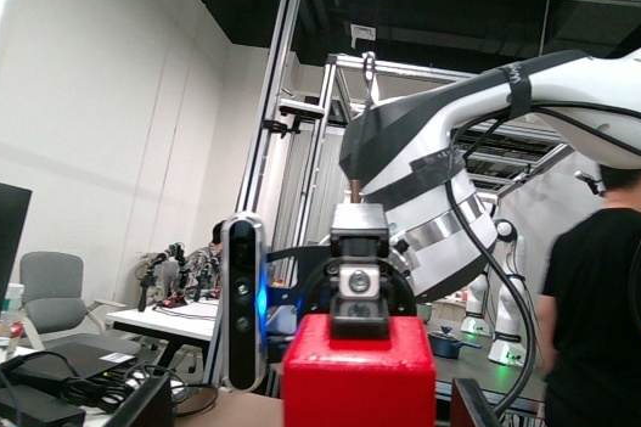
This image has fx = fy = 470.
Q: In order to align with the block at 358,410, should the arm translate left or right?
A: Pretty sure it's right.
